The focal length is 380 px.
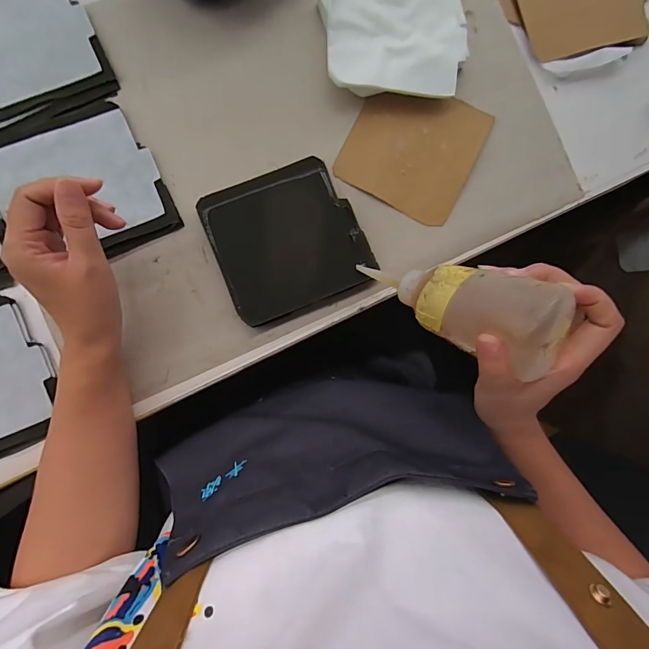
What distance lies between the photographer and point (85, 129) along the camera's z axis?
1.129ft

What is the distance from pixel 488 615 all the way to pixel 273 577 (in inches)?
4.23

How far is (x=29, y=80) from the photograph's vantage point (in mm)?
338

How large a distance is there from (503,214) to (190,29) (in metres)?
0.363

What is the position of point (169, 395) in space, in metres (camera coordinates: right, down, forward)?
(-0.144, 0.064, 0.356)

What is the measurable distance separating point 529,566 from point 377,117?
1.243 feet

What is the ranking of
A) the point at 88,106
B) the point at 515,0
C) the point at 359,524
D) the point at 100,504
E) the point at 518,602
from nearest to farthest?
the point at 518,602, the point at 359,524, the point at 100,504, the point at 88,106, the point at 515,0

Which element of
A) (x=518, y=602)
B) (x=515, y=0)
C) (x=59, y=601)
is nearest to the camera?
(x=518, y=602)

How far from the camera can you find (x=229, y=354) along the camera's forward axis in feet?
1.188

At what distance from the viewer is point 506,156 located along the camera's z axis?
1.252 ft

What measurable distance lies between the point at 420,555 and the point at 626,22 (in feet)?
1.804

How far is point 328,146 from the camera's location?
0.373 m

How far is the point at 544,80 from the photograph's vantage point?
386 millimetres

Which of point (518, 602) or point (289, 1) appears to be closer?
point (518, 602)

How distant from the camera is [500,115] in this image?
38.5cm

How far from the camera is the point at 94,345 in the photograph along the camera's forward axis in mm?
288

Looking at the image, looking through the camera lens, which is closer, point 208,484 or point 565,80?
point 208,484

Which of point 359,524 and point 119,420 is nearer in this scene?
point 359,524

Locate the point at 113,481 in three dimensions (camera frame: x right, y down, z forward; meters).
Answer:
(-0.176, 0.129, 0.325)

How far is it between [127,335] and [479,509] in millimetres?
317

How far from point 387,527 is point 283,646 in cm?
7.6

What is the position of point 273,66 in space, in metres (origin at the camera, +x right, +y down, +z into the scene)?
(-0.052, -0.265, 0.373)

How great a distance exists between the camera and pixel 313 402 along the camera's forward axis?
0.352 meters
